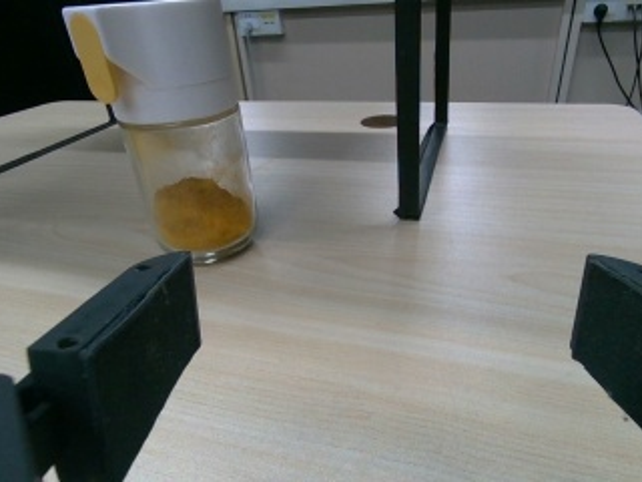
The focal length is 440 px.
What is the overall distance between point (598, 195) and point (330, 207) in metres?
0.215

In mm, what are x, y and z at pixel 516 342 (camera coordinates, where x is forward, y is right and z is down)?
(212, 97, 50)

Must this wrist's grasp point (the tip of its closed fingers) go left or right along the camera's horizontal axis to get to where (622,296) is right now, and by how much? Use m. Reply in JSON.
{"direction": "right", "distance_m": 0.042}

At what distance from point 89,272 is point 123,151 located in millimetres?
265

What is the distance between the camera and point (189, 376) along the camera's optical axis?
0.212 meters

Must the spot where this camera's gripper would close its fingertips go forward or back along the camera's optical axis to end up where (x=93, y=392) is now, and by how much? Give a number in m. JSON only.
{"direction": "back", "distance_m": 0.052}

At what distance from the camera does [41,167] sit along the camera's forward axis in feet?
1.620

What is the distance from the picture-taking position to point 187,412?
194 millimetres

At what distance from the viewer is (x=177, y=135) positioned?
0.262 metres

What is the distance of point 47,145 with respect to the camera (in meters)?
0.563

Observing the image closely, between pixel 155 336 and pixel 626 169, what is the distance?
17.05 inches

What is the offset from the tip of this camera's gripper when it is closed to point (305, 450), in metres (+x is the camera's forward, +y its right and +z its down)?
(0.061, -0.020, 0.077)

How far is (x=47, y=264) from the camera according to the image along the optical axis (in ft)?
1.025

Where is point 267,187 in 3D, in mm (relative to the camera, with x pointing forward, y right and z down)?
(397, -47, -48)

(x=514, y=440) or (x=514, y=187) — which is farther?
(x=514, y=187)

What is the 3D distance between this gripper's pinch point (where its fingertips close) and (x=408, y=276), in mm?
161

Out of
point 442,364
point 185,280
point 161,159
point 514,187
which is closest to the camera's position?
point 185,280

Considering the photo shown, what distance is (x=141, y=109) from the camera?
25.4 centimetres

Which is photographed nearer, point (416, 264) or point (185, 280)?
point (185, 280)

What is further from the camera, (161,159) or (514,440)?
(161,159)

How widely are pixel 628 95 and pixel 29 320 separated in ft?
5.362

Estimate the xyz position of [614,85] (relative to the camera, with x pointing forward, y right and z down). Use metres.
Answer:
(1.318, 0.926, -0.490)

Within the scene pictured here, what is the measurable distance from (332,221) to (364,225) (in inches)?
1.02

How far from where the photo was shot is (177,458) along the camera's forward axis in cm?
17.5

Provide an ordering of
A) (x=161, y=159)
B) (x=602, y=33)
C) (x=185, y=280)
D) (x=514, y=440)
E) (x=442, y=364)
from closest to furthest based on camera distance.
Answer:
(x=185, y=280), (x=514, y=440), (x=442, y=364), (x=161, y=159), (x=602, y=33)

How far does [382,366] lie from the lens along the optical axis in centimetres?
20.6

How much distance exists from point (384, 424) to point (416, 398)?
2.0 cm
